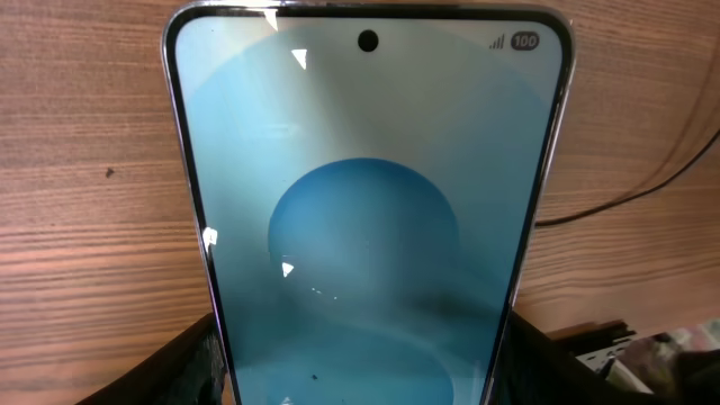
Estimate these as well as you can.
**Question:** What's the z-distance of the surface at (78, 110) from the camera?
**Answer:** Maybe 6.6 in.

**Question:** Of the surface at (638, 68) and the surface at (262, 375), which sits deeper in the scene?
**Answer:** The surface at (638, 68) lies farther out.

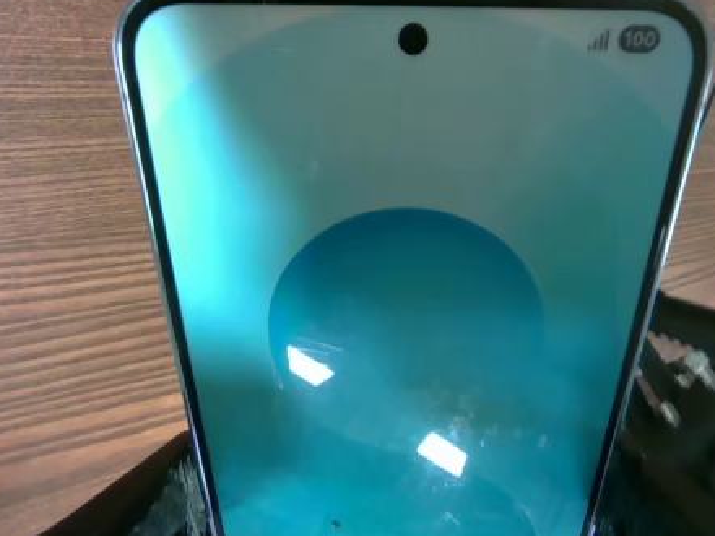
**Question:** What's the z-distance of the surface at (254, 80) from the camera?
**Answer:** Maybe 2.7 in.

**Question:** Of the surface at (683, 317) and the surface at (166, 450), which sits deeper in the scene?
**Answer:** The surface at (683, 317) lies farther out.

